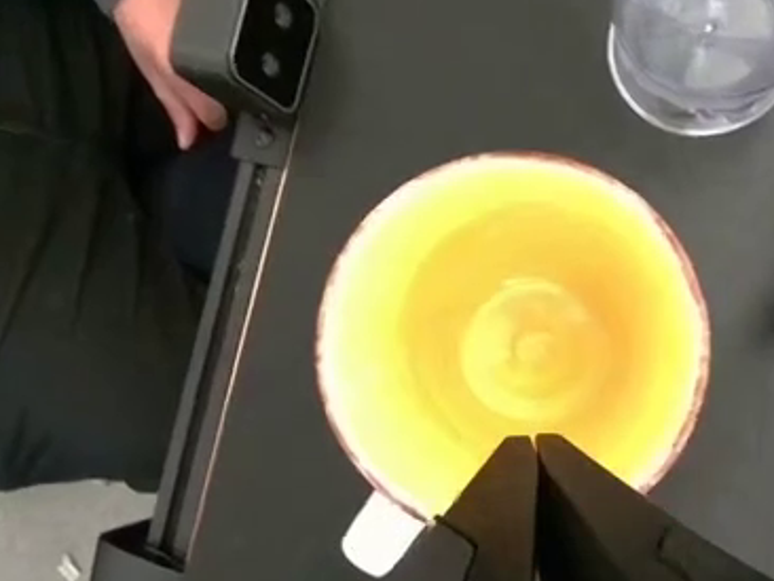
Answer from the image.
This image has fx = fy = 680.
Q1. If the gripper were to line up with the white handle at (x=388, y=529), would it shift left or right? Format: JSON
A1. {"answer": "left"}

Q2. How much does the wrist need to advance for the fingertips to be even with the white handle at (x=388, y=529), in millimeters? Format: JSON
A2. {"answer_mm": 49}

